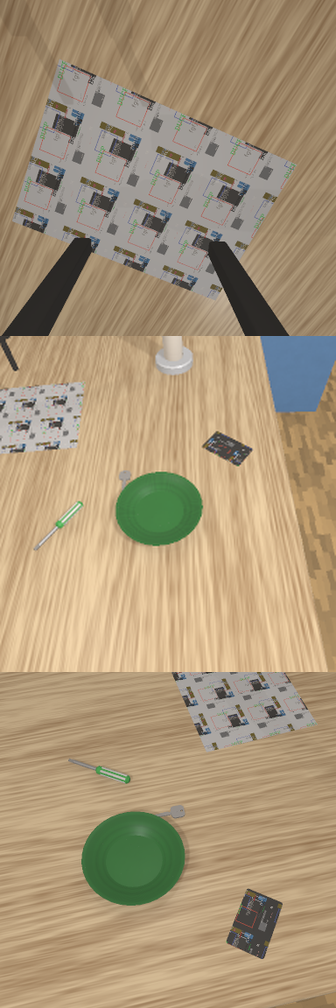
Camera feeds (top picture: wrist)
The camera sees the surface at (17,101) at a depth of 174 millimeters.
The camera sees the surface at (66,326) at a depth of 233 millimeters.
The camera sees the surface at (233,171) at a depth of 211 millimeters.
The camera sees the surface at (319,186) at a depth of 224 millimeters.
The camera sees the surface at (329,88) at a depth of 203 millimeters.
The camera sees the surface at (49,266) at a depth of 213 millimeters.
